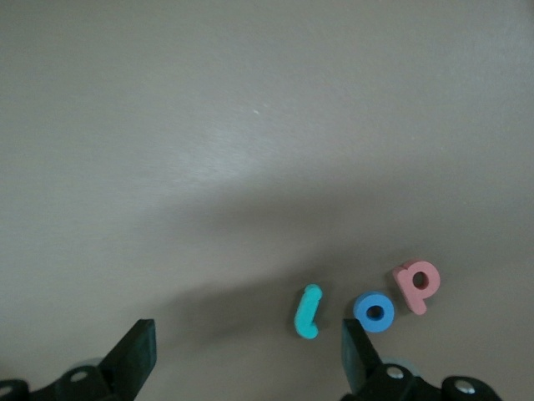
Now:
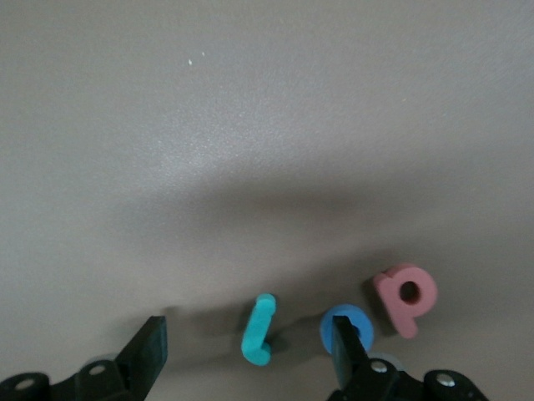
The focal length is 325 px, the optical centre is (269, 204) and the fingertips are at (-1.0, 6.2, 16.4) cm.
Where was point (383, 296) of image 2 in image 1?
[400, 284]
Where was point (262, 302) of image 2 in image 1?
[310, 291]
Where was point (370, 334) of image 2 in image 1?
[391, 312]
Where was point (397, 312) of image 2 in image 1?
[411, 295]
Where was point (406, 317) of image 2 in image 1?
[418, 299]
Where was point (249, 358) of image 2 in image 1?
[301, 333]
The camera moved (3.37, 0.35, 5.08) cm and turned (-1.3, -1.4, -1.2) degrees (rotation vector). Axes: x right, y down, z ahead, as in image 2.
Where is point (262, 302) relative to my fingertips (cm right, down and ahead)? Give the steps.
Match in image 1: (310, 291)
Lens distortion: small
Without the rotation = (310, 291) rotated by (1.3, 1.4, 1.2) degrees = (316, 284)
Shift in x = 316 - 262 = 54 px
Pixels from centre = 316 - 269 = 47 px
Depth = (focal length * move right - pixels from centre * move ahead) / shift = (325 * 3.37 - 47 * 5.08) / 54 = (1095.25 - 238.76) / 54 = 856.49 / 54 = 15.9 cm
Right of the camera = (x - centre x) * depth / focal length = (262 - 269) * 15.9 / 325 = -0.3 cm
Down from the camera = (y - centre y) * depth / focal length = (302 - 204) * 15.9 / 325 = 4.8 cm
Offset = (right, down, depth) - fingertips = (-0.3, 4.8, 15.9) - (-1.0, 6.2, 16.4) = (0.7, -1.4, -0.5) cm
If I closed now, would that point be between the fingertips? maybe
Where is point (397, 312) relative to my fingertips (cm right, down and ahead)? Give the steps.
Match in image 1: (411, 295)
Lens distortion: small
Without the rotation = (411, 295) rotated by (1.3, 1.4, 1.2) degrees = (418, 291)
Shift in x = 418 - 397 = 21 px
Pixels from centre = 418 - 269 = 149 px
Depth = (focal length * move right - pixels from centre * move ahead) / shift = (325 * 3.37 - 149 * 5.08) / 21 = (1095.25 - 756.92) / 21 = 338.33 / 21 = 16.1 cm
Right of the camera = (x - centre x) * depth / focal length = (397 - 269) * 16.1 / 325 = 6.3 cm
Down from the camera = (y - centre y) * depth / focal length = (312 - 204) * 16.1 / 325 = 5.4 cm
Offset = (right, down, depth) - fingertips = (6.3, 5.4, 16.1) - (-1.0, 6.2, 16.4) = (7.3, -0.8, -0.3) cm
If I closed now, would that point be between the fingertips? no
